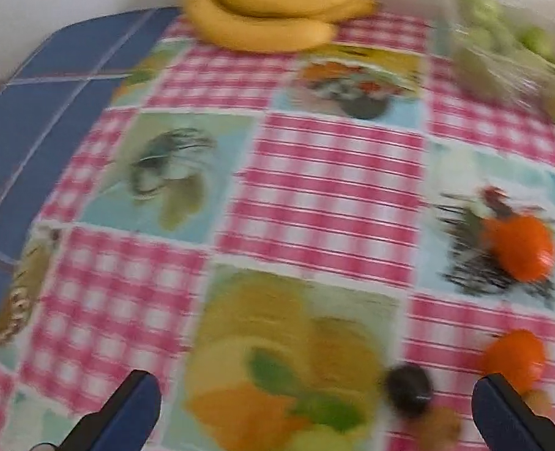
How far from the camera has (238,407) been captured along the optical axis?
0.18 meters

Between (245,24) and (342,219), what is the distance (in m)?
0.22

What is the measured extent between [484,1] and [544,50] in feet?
0.26

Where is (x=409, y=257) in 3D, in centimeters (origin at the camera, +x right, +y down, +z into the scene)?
(7.9, 1.8, 21.5)

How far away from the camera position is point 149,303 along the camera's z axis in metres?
0.22

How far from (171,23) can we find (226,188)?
28.9 centimetres

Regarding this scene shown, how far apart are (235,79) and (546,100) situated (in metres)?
0.27

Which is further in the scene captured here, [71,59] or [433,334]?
[71,59]

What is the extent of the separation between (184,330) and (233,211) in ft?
0.27

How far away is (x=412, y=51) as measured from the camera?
32.3 centimetres

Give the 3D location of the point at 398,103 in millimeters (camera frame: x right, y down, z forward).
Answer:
(94, -99, 279)

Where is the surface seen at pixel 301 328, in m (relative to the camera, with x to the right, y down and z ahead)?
(0.013, 0.057, 0.201)

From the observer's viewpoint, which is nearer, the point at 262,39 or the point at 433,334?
the point at 433,334

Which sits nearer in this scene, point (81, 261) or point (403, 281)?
point (403, 281)

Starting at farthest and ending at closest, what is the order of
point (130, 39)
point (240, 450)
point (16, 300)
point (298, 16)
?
point (130, 39), point (298, 16), point (16, 300), point (240, 450)

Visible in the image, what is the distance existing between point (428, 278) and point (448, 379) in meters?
0.06

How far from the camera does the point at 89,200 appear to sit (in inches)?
10.69

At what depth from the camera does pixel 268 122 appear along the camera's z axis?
11.12 inches

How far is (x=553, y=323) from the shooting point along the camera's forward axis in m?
0.18

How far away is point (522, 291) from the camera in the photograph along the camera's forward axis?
19.3cm

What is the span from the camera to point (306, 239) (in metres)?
0.23

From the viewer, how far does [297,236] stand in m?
0.23

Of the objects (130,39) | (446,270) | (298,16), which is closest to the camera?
(446,270)
